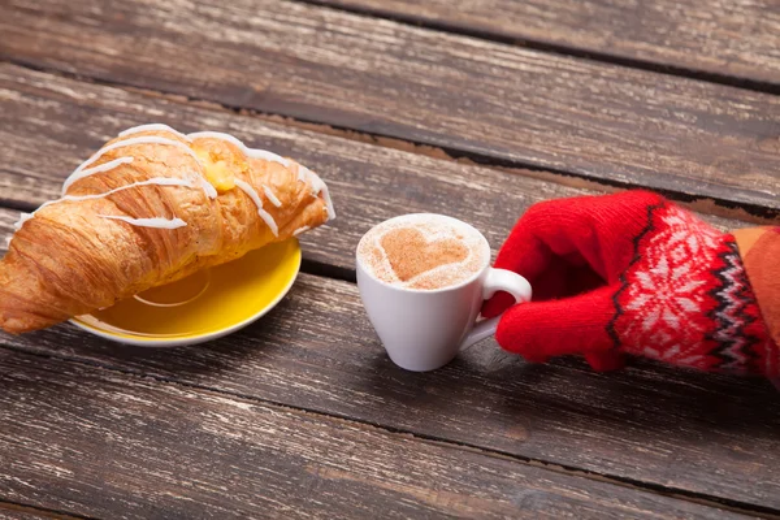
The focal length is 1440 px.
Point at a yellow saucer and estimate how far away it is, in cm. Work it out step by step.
Location: (200, 300)
Edges: (96, 334), (299, 267)
Span in the image = √((299 - 96)² + (334 - 267)²) = 214 px
True span ≈ 13.3 cm
Distance = focal length · true span / span in the image = 1440 · 13.3 / 214 = 89.5 cm
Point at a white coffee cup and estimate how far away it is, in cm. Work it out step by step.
Location: (434, 311)
Edges: (375, 328), (528, 284)
Span in the image = √((528 - 375)² + (328 - 284)²) = 159 px
True span ≈ 9.2 cm
Distance = focal length · true span / span in the image = 1440 · 9.2 / 159 = 83.3 cm
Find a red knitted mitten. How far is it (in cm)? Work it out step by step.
Location: (631, 287)
Edges: (498, 259), (761, 316)
Span in the image = √((761 - 498)² + (316 - 259)²) = 269 px
True span ≈ 15.5 cm
Distance = focal length · true span / span in the image = 1440 · 15.5 / 269 = 83.0 cm
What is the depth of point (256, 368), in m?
0.874
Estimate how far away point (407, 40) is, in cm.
119.9
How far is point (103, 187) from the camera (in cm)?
85.9
